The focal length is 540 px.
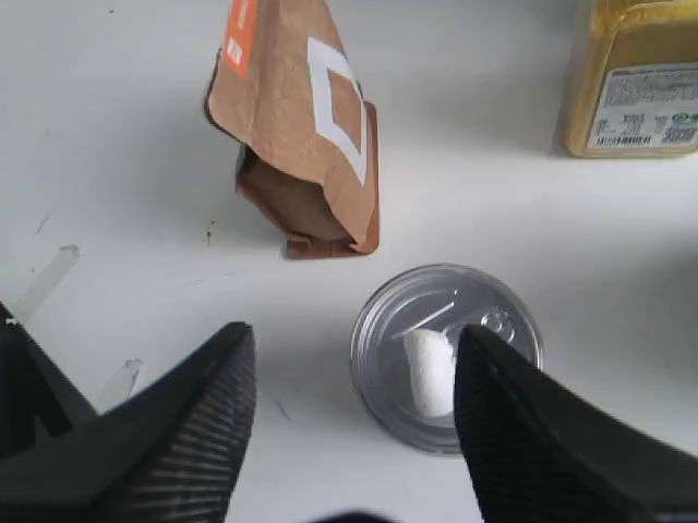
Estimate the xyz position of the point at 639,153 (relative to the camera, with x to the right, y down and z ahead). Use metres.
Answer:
(0.177, -0.053, 0.329)

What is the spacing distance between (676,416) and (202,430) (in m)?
0.291

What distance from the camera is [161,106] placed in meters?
0.448

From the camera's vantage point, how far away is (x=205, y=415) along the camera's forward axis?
0.086 metres

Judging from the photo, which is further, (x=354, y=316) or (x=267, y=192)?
(x=354, y=316)

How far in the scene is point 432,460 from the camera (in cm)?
31.0

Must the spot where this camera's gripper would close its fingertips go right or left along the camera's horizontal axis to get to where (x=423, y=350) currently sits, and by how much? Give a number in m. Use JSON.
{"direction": "right", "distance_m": 0.025}

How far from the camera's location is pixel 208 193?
0.409 metres

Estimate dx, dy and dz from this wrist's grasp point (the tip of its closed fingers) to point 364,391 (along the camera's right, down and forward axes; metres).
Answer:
(0.005, 0.025, 0.088)

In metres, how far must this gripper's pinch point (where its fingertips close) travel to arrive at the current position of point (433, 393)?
0.073

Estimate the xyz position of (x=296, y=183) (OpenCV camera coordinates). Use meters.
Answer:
(-0.025, -0.027, 0.262)

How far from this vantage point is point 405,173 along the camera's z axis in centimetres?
37.5

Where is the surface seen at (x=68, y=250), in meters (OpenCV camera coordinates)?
(-0.218, 0.008, 0.422)

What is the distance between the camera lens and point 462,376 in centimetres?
11.2

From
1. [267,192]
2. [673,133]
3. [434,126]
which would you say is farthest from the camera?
[434,126]

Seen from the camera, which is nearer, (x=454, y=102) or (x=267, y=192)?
(x=267, y=192)

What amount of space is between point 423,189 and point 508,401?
289 mm

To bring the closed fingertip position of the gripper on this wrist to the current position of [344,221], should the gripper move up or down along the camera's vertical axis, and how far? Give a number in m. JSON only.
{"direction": "up", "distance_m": 0.044}

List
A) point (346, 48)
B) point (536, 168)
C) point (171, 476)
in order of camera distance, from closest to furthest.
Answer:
point (171, 476) → point (536, 168) → point (346, 48)

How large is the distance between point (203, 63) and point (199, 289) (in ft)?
0.645

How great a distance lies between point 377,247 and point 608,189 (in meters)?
0.149

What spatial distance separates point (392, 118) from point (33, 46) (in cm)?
36.3

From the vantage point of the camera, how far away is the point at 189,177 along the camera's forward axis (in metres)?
0.418

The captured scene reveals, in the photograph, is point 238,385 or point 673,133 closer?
point 238,385

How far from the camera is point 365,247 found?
1.168 feet

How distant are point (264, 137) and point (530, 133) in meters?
0.206

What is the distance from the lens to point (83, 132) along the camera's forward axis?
0.460m
